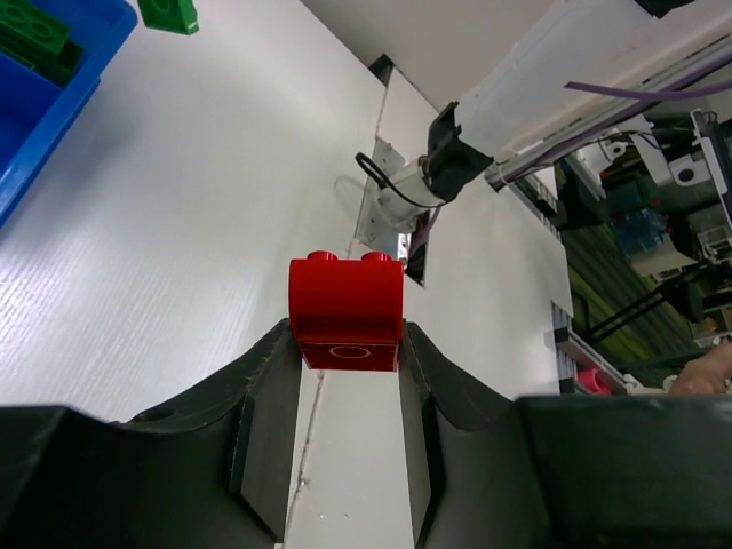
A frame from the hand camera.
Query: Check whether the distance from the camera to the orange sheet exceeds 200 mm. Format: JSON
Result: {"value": null}
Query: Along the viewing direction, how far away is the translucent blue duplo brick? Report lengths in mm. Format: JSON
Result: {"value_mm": null}
Query: Give the pixel coordinates of a red brick. Format: JSON
Result: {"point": [345, 300]}
